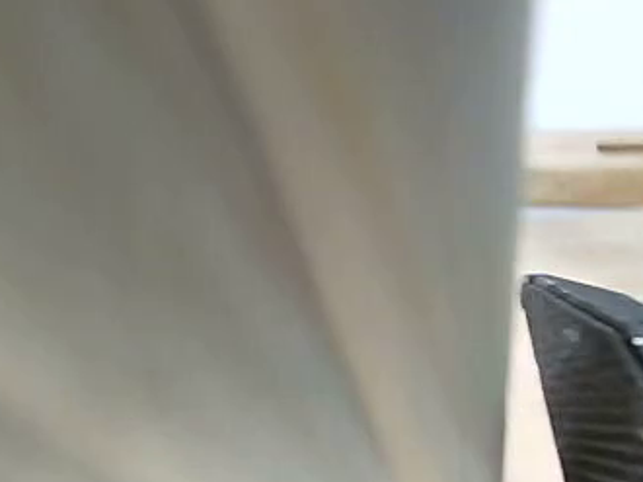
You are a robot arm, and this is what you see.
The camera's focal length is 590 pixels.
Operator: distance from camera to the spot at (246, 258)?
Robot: 5.5 cm.
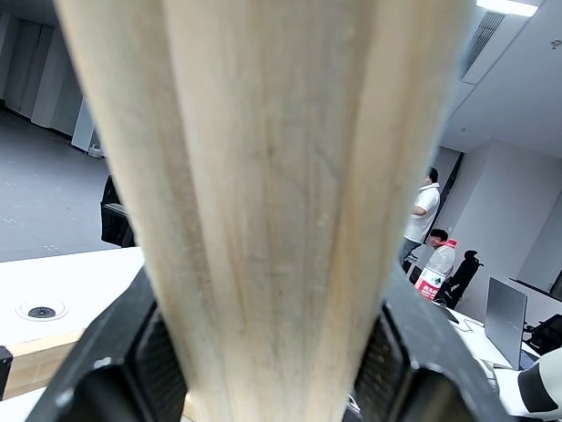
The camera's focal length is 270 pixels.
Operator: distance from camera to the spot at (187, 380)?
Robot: 6.6 cm.
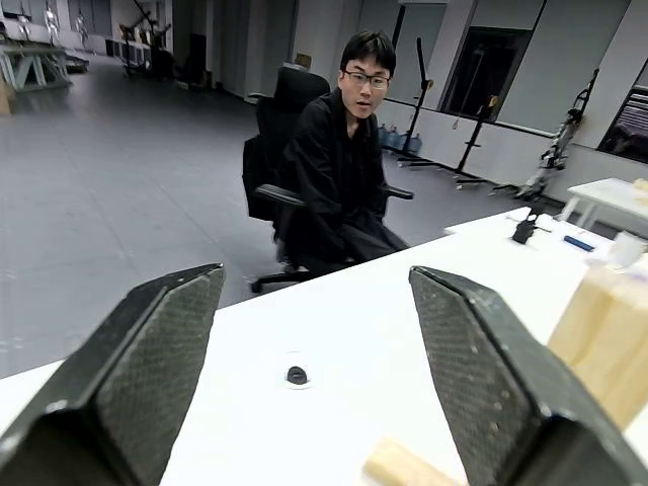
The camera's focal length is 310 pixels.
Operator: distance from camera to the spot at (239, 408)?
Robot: 31.2 cm.
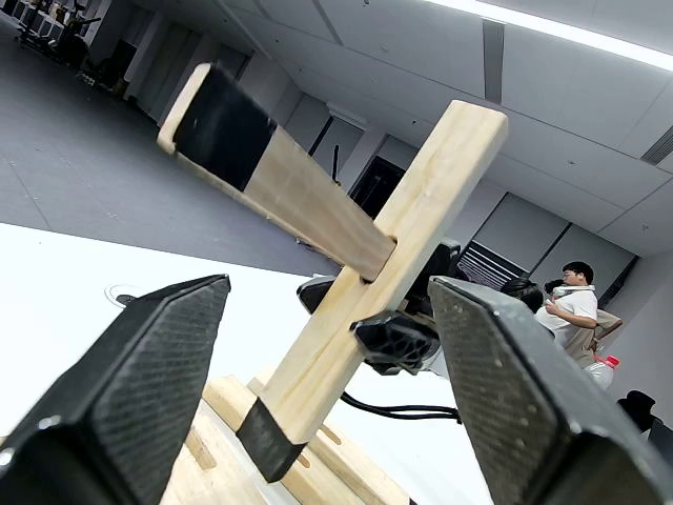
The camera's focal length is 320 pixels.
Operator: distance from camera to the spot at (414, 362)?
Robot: 20.5 cm.
